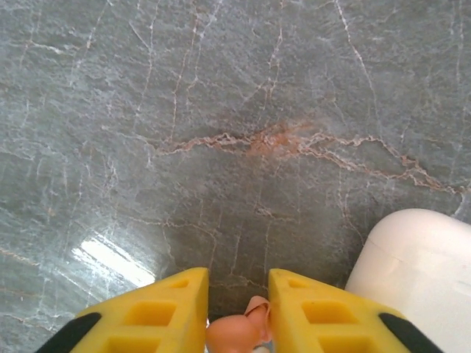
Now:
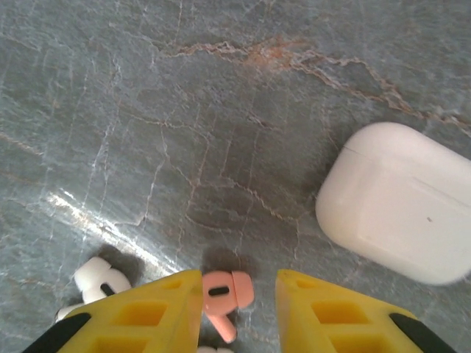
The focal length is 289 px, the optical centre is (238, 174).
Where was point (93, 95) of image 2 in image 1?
[89, 200]
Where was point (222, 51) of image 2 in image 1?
[222, 143]
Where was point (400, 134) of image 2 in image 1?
[434, 227]
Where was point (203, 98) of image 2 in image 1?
[206, 194]
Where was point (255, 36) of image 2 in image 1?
[256, 124]
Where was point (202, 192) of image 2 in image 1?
[213, 293]
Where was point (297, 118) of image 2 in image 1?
[311, 206]
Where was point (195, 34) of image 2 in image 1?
[192, 129]
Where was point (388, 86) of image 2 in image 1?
[410, 162]
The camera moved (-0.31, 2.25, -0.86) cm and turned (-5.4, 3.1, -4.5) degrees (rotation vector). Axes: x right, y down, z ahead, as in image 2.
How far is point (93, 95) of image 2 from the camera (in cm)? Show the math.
Same point in image 1: (89, 200)
Lens distortion: small
Without the rotation = (89, 200) rotated by (5.4, -3.1, 4.5) degrees = (68, 160)
Shift in y = 160 − 95 = 65 px
Pixels from centre = 160 − 174 = -14 px
Depth = (focal length × move down − pixels from centre × move ahead) / shift = (289 × 2.25 − (-14) × (-0.86)) / 65 = (650.25 − 12.04) / 65 = 638.21 / 65 = 9.8 cm
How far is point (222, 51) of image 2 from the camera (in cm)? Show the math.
Same point in image 1: (222, 143)
Lens distortion: small
Without the rotation = (222, 143) rotated by (5.4, -3.1, 4.5) degrees = (210, 113)
Shift in y = 113 − 51 = 62 px
Pixels from centre = 113 − 174 = -61 px
Depth = (focal length × move down − pixels from centre × move ahead) / shift = (289 × 2.25 − (-61) × (-0.86)) / 62 = (650.25 − 52.46) / 62 = 597.79 / 62 = 9.6 cm
